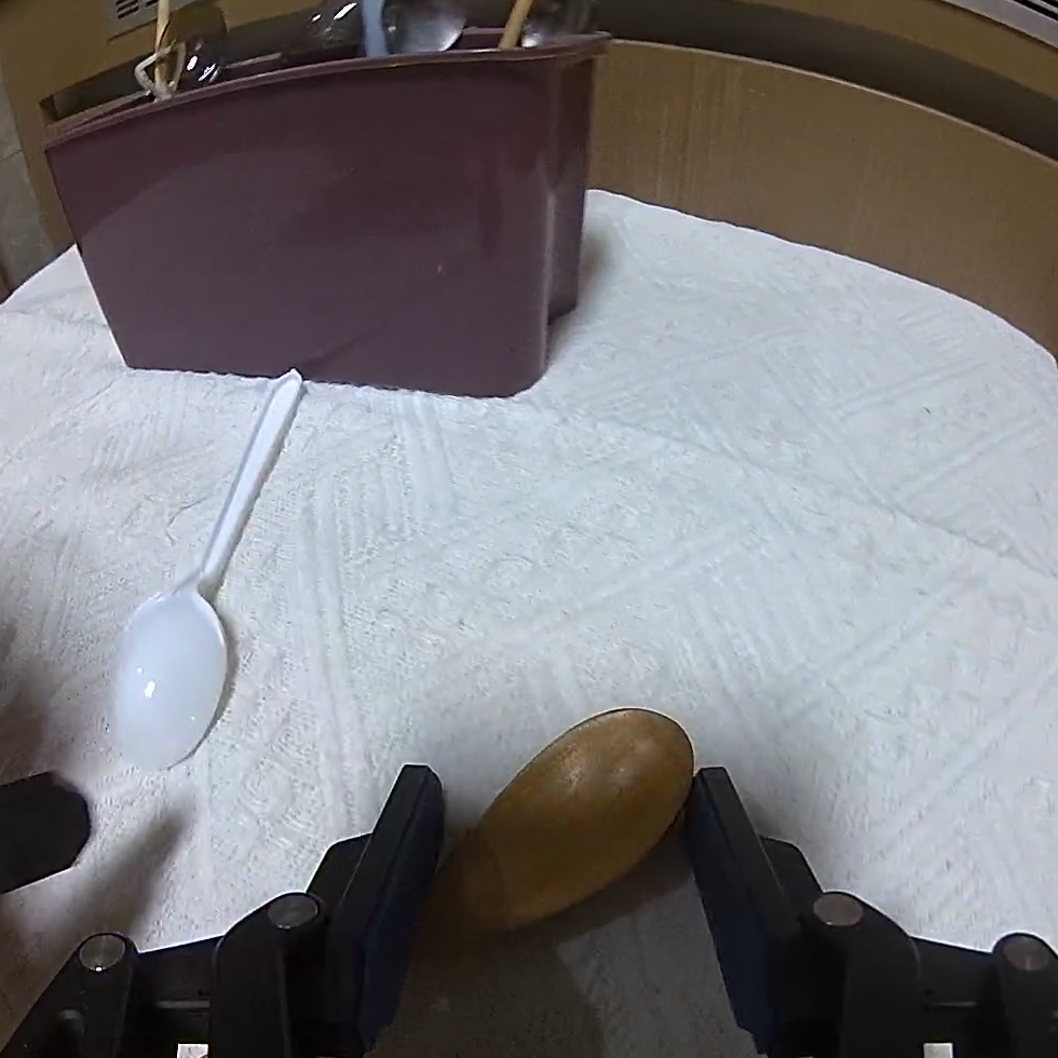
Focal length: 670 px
### How far is the wooden spoon at (577, 816) from where the picture was taken in m? Use a full sentence.
As far as I can tell, the wooden spoon at (577, 816) is 0.106 m from the camera.

### Verify: width of the wooden spoon at (577, 816) > 0.04 m? Write 1 for yes and 0 for no.
0

